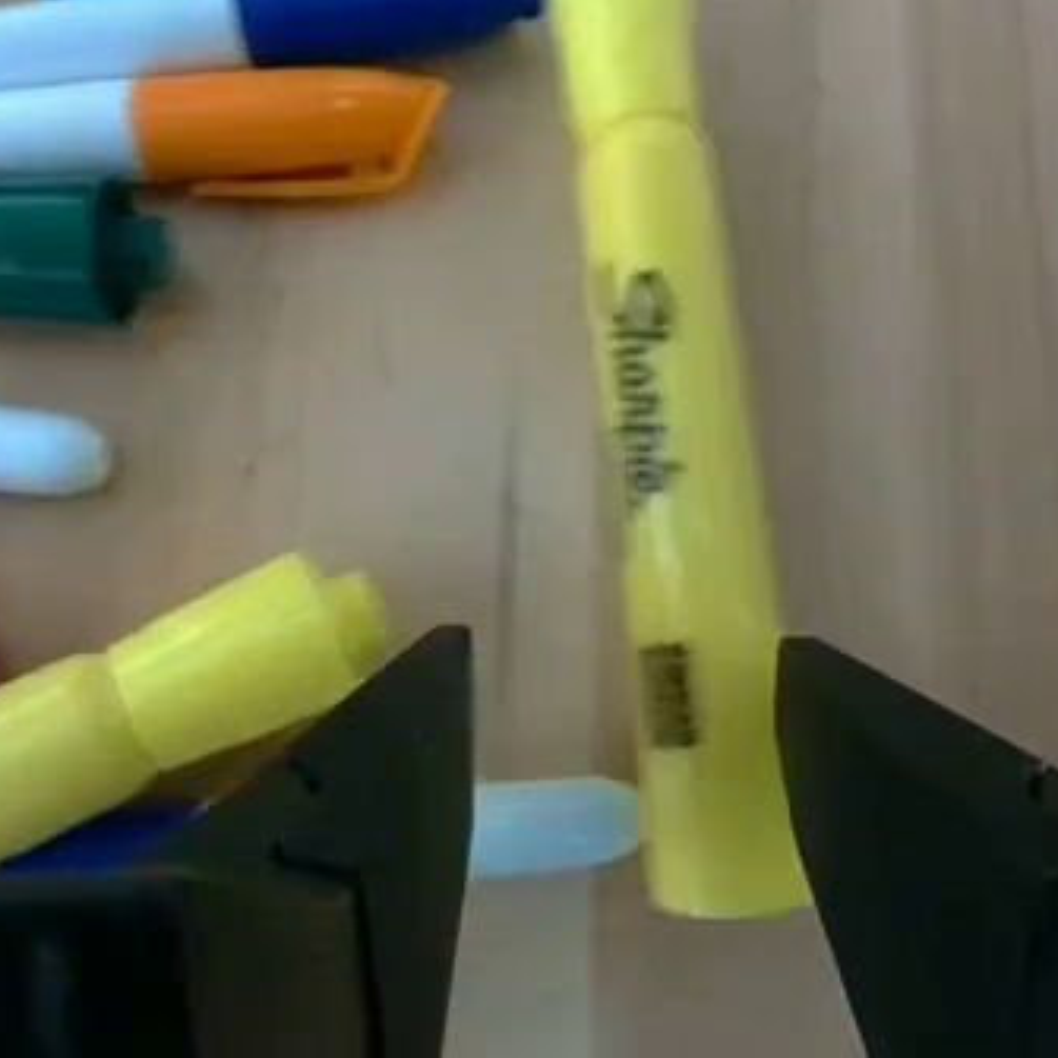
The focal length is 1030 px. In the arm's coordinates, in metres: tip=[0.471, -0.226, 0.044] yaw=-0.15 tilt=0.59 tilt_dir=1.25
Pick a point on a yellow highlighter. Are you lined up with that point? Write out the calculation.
Yellow highlighter: at (661, 431)
Spot straight below the gripper: (631, 679)
Gap right in the picture ≈ 0.003 m
Gap up in the picture ≈ 0.027 m
Picture right, in the arm's axes = (cos(yaw), sin(yaw)) = (cos(-0.15), sin(-0.15)) = (0.989, -0.149)
Picture up, in the arm's axes = (-sin(yaw), cos(yaw)) = (0.149, 0.989)
Move = gap right · picture right + gap up · picture up = 0.003 · (0.989, -0.149) + 0.027 · (0.149, 0.989) = (0.007, 0.026) m
Goal = tip + move = (0.471, -0.226) + (0.007, 0.026) = (0.478, -0.200) m
Length of the move = √(0.007² + 0.026²) = 0.027 m
Lined up (within 0.02 m)? 0.027 ≥ 0.02, so no
